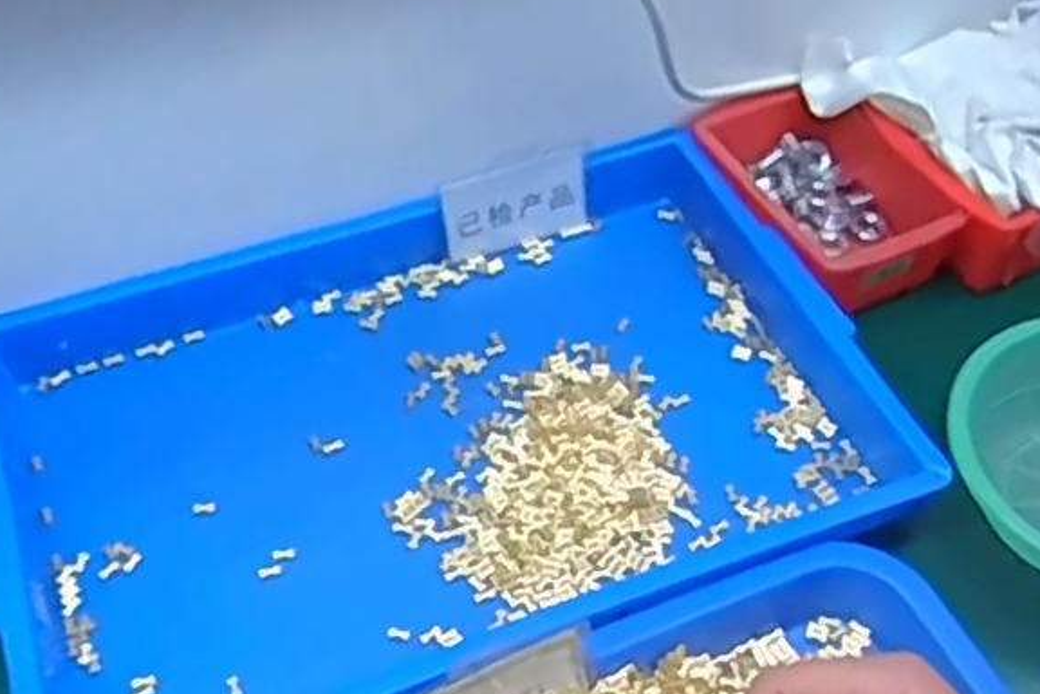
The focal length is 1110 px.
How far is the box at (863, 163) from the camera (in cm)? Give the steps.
Edge pixels: (748, 98), (921, 284)
Actual span ≈ 15.2 cm
Span in the image = √((921 − 748)² + (284 − 98)²) = 254 px
Distance = focal length × actual span ÷ span in the image = 1110 × 15.2 ÷ 254 = 66.4 cm
